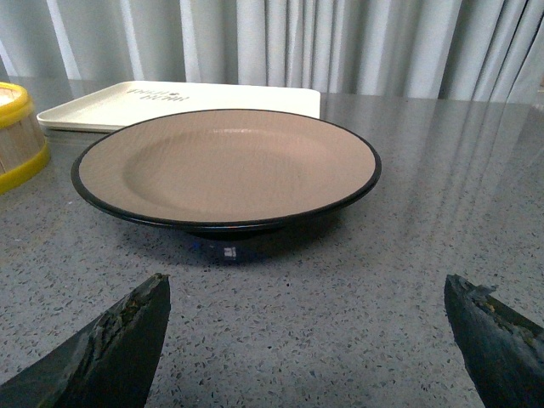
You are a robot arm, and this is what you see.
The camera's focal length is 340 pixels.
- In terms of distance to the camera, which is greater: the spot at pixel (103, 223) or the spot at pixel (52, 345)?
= spot at pixel (103, 223)
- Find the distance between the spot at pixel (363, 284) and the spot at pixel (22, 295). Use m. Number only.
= 0.202
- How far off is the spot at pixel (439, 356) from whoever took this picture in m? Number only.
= 0.165
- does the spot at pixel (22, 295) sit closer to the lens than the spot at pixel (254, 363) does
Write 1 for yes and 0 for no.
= 0
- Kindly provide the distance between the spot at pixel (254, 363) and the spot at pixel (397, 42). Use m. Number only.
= 0.667
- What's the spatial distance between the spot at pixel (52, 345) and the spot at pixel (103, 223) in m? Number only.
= 0.112
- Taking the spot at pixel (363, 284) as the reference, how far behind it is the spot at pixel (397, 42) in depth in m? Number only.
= 0.433
